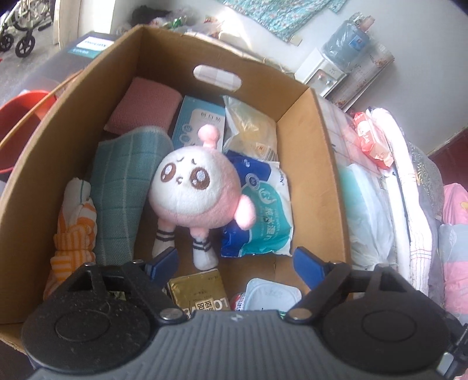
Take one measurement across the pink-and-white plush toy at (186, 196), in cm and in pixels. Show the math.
Actual size ≈ 12.1 cm
Endpoints: (167, 155), (218, 261)
Size in pixels = √((218 - 167)² + (261 - 155)²) = 118 px
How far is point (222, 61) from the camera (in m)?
0.277
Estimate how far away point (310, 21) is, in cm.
121.5
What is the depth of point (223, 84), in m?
0.314
